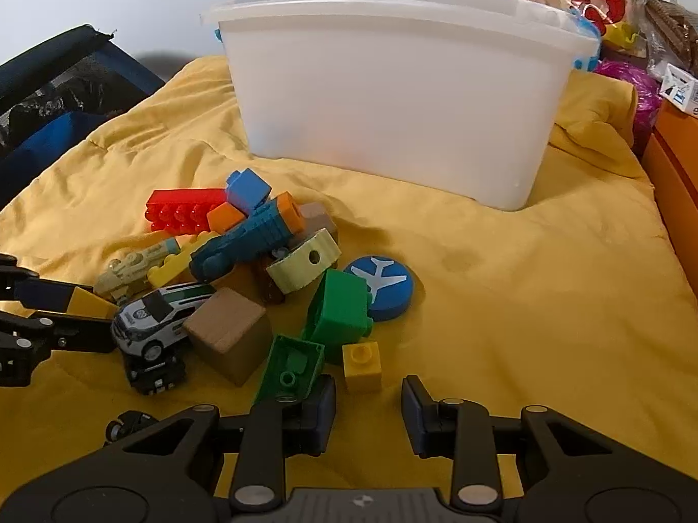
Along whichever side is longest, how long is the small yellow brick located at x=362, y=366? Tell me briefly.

Roughly 0.022 m at its longest.

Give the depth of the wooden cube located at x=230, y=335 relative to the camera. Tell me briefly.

Roughly 0.155 m from the viewpoint.

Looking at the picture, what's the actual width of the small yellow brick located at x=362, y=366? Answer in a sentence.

I'd put it at 0.015 m.

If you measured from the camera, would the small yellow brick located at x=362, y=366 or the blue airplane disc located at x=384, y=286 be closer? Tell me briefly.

The small yellow brick, I think.

